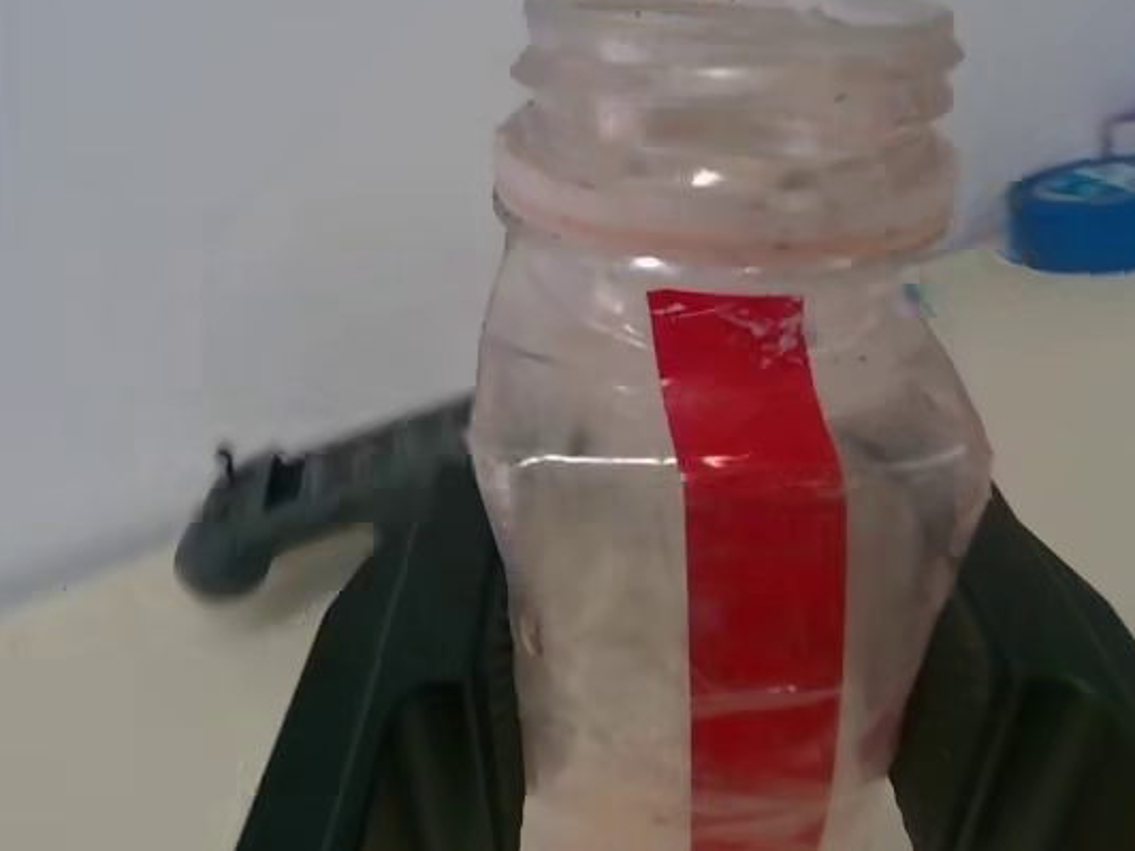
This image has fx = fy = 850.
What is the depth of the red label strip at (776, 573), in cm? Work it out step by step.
Real size ≈ 1.1 cm
Endpoints: (687, 580), (845, 568)
Apparent size = √((845 - 687)² + (580 - 568)²) = 158 px
Distance from the camera = focal length × real size / apparent size = 850 × 1.1 / 158 = 5.9 cm
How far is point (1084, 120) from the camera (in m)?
0.645
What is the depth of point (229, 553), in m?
0.396
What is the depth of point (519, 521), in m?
0.065
